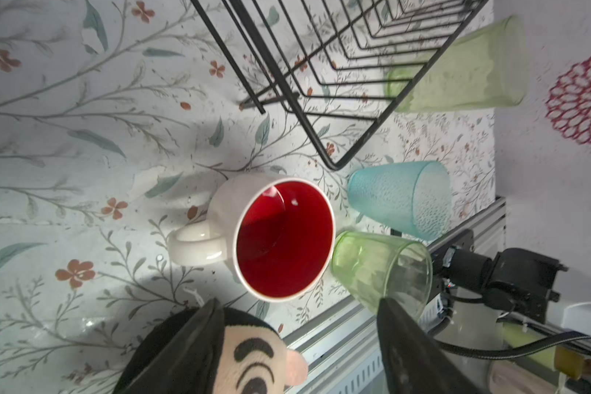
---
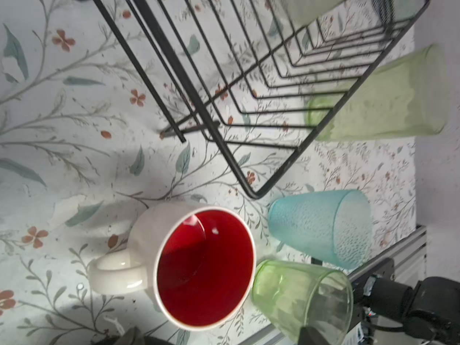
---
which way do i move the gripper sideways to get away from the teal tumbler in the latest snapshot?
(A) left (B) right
(A) left
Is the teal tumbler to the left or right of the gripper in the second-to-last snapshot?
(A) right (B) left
(A) right
